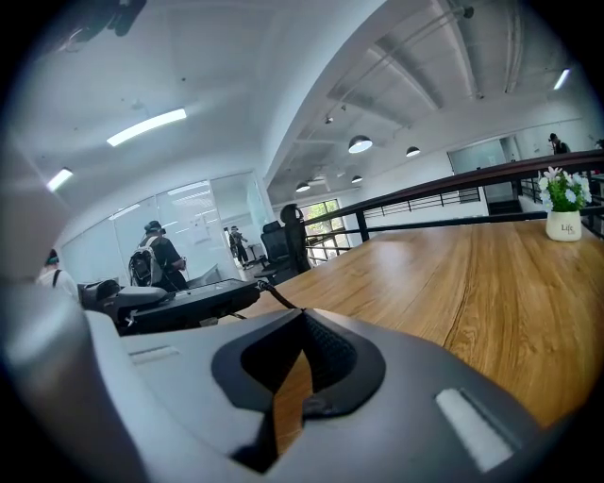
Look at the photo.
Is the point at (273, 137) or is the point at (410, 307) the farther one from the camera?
The point at (273, 137).
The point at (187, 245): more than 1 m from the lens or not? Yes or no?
Yes.
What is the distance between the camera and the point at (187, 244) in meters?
2.22 m.
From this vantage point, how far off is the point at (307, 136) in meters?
3.70 m.
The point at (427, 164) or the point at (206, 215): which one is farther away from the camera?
The point at (427, 164).
